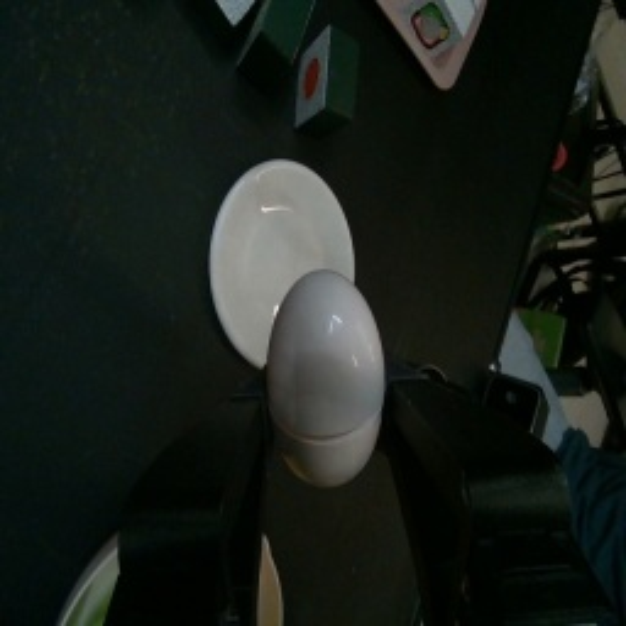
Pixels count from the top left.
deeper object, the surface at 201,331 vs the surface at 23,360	the surface at 201,331
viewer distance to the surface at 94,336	7.4in
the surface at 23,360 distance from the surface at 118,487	2.5in
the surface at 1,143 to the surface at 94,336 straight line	2.9in
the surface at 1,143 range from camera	6.6in
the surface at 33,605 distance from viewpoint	7.1in
